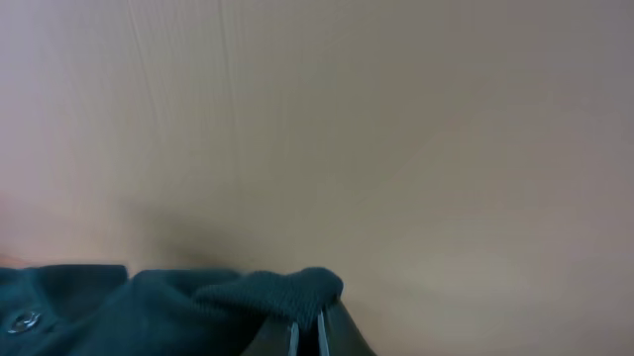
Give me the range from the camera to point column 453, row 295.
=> 36.1 centimeters
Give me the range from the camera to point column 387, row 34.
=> 22.0 centimeters
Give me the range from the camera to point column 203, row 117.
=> 31.2 centimeters
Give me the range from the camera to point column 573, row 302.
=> 31.6 centimeters
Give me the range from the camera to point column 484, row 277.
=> 33.0 centimeters
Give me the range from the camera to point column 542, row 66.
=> 20.3 centimeters
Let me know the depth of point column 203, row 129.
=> 32.1 centimeters
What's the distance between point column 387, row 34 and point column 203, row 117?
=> 18.7 centimeters
